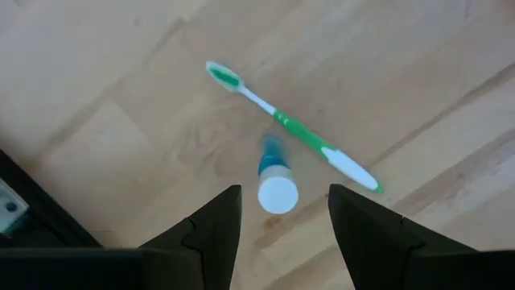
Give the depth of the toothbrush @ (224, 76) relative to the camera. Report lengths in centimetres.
19.6
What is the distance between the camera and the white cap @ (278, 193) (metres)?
0.142
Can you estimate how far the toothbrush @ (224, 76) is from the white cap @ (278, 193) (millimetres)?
102
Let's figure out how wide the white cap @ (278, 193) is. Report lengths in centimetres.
2.1
